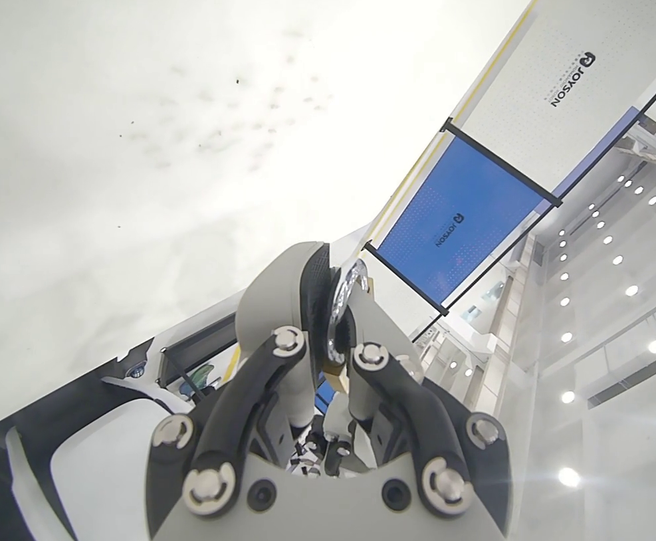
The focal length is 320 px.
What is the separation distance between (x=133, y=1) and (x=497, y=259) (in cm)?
318.0

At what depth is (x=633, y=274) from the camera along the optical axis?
284.36 inches

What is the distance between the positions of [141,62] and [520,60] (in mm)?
3028

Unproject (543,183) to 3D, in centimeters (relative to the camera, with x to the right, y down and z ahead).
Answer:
(172.7, -69.7, 245.7)

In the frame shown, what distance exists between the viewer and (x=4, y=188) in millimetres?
119

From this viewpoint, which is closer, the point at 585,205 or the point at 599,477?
the point at 599,477

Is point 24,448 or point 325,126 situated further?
point 24,448

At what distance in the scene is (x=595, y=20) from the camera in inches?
75.18

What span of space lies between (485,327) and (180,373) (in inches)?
315.82

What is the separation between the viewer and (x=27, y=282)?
0.519 ft

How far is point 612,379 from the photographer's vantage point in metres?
6.832

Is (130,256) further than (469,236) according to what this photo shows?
No

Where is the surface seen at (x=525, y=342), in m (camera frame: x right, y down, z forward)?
(5.436, 1.986, 8.432)

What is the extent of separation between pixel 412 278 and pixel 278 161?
3311mm

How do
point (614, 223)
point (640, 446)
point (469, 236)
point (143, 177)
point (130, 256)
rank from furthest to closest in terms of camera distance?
point (614, 223) > point (640, 446) > point (469, 236) > point (130, 256) > point (143, 177)

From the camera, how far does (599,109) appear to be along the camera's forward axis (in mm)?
2077

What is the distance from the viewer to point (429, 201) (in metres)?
3.009

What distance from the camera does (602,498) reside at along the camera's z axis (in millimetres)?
6008

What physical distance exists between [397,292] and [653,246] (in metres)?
7.917

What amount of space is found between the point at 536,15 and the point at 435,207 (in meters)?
1.578

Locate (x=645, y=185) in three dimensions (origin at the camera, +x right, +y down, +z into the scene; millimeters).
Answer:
(8254, -2235, 7579)

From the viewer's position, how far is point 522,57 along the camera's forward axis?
2.263m

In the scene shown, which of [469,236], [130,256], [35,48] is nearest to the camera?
[35,48]
